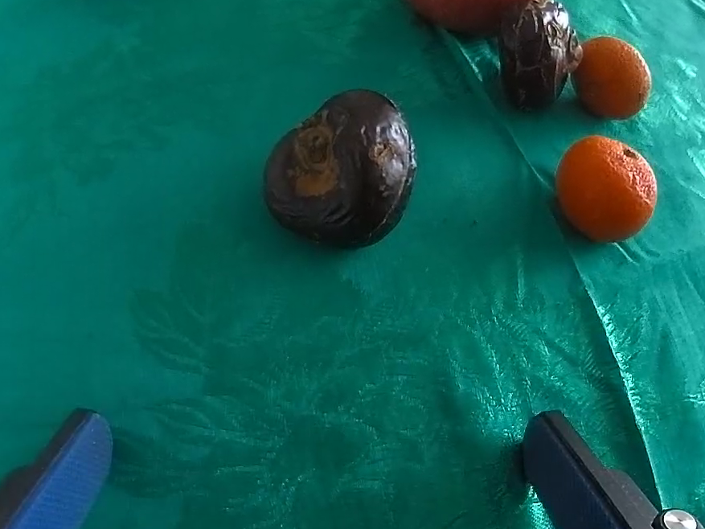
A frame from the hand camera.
Is the small orange seen at <607, 190> positioned on the right or on the left of the dark wrinkled fruit seen at <339, 175>, as seen in the image?
(A) right
(B) left
Answer: (A) right
I'm curious, is the dark wrinkled fruit seen at <339, 175> narrower than 1 inch?
(A) Yes
(B) No
Answer: (B) No
